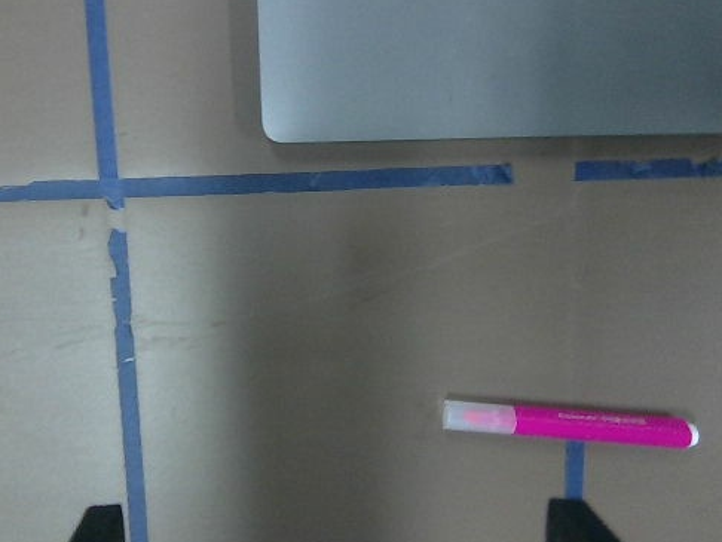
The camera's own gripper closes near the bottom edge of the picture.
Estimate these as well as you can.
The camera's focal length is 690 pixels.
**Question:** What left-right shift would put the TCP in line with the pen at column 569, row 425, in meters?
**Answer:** Right: 0.140 meters

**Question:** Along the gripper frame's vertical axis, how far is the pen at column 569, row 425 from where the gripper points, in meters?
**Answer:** Down: 0.047 meters

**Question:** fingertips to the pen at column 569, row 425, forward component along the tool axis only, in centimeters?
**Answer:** 20.0 centimeters

